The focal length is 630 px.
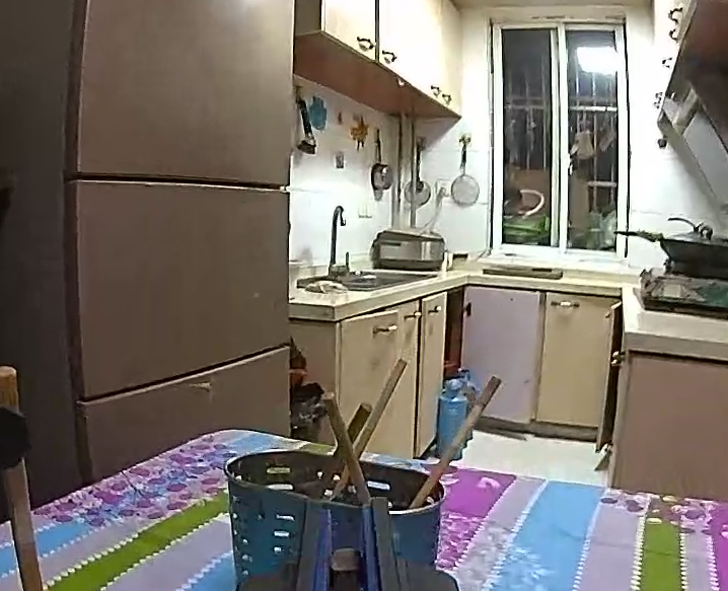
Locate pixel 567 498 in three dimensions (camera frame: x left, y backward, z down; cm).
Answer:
(-24.1, -68.0, 23.4)

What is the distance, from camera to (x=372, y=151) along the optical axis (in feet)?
10.702

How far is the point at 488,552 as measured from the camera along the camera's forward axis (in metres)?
0.552

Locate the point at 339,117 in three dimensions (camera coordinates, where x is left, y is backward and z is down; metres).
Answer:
(0.114, -2.915, -0.857)

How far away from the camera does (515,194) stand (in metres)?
3.508

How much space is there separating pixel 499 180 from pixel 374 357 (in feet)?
6.201

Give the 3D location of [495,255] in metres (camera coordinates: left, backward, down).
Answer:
(-0.746, -3.509, -0.231)

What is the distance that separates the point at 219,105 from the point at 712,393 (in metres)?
1.298

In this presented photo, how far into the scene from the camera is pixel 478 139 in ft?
11.310

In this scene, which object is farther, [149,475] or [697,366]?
[697,366]

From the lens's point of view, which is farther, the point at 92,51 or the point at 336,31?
the point at 336,31

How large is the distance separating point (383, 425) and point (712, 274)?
1267 millimetres

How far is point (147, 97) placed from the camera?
962 millimetres

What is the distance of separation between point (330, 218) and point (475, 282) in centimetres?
79.0

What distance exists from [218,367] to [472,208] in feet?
8.421

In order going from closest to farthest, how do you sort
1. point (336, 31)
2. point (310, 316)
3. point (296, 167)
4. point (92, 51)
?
point (92, 51) < point (310, 316) < point (336, 31) < point (296, 167)

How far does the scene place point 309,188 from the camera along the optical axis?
268.9 cm

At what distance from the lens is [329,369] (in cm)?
181.0

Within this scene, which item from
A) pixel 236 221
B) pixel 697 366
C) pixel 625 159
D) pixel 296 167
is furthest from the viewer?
pixel 625 159

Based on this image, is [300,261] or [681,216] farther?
[681,216]

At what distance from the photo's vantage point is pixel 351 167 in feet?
10.035

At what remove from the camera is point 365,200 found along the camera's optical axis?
10.530ft

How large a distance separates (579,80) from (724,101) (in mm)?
1585
